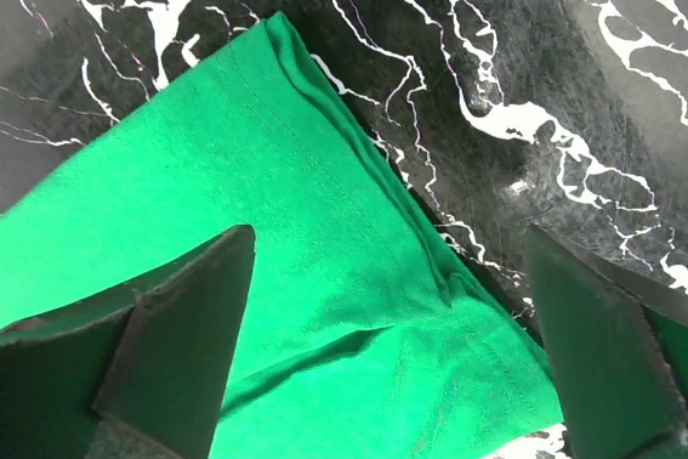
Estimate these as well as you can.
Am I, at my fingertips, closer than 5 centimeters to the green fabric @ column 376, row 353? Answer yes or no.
no

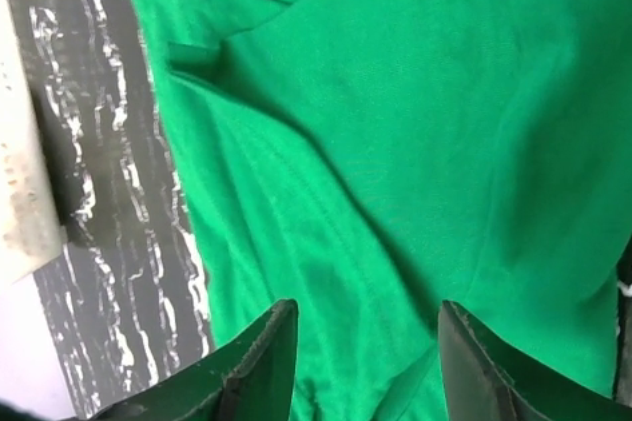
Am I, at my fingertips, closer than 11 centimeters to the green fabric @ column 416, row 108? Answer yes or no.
yes

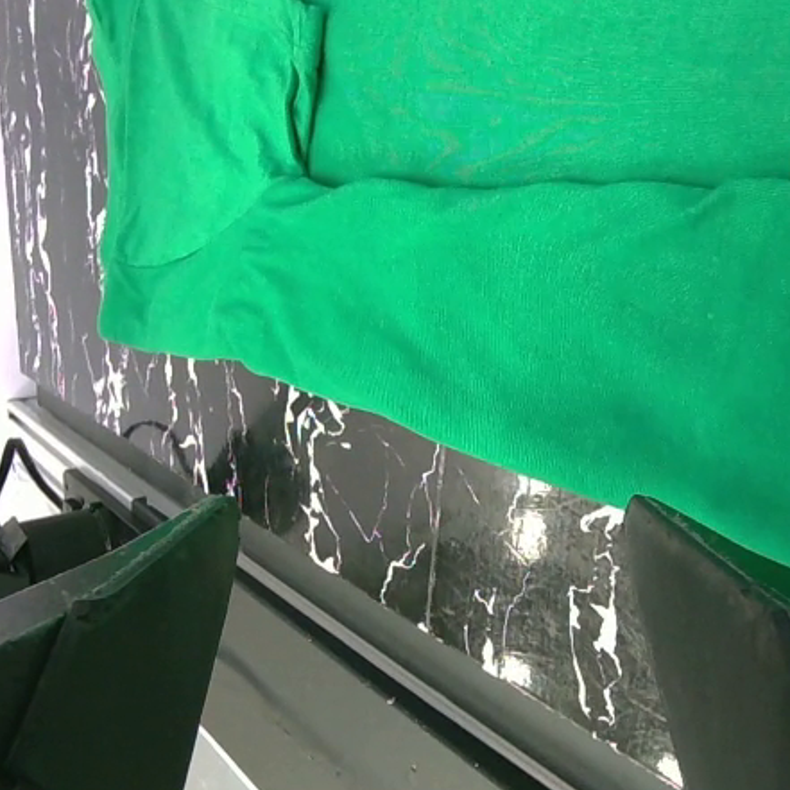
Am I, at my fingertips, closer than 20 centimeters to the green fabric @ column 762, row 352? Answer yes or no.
yes

